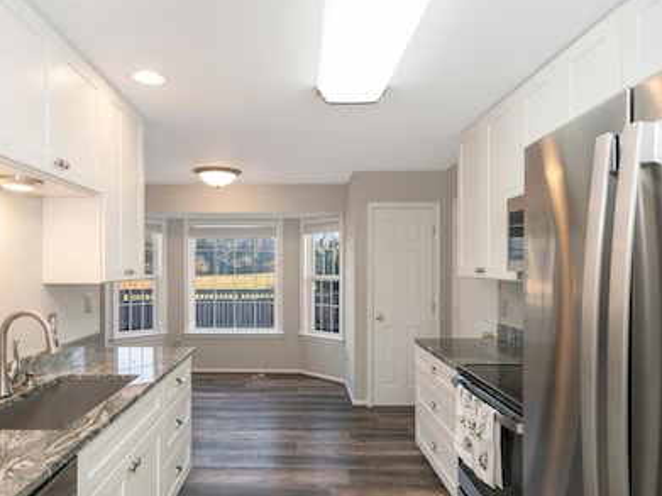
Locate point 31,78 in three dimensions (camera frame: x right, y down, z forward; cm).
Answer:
(-117, -65, 158)

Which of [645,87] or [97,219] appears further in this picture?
[97,219]

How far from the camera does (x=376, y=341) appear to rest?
4612 mm

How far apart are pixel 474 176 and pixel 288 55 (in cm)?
166

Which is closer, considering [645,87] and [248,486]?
[645,87]

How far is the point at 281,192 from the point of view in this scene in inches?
204

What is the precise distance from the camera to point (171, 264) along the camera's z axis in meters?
5.71

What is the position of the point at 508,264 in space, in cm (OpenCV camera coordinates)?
(98, 11, 249)

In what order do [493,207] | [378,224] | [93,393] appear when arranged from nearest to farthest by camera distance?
1. [93,393]
2. [493,207]
3. [378,224]

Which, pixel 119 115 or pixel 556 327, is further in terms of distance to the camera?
pixel 119 115

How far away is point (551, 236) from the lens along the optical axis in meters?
1.14

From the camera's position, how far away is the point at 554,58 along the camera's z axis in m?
2.27

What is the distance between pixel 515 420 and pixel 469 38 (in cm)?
166

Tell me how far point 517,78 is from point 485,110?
485mm

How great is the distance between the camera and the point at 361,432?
3758mm

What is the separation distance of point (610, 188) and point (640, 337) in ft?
0.96

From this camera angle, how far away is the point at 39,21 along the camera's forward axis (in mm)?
1650

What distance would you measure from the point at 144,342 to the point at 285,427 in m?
2.56

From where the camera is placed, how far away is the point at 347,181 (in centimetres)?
516

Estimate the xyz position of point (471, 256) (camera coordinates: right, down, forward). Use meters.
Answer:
(0.98, 0.08, 3.15)

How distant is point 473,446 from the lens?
6.74 feet

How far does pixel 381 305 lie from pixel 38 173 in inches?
142

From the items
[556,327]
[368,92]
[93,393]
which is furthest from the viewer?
[368,92]
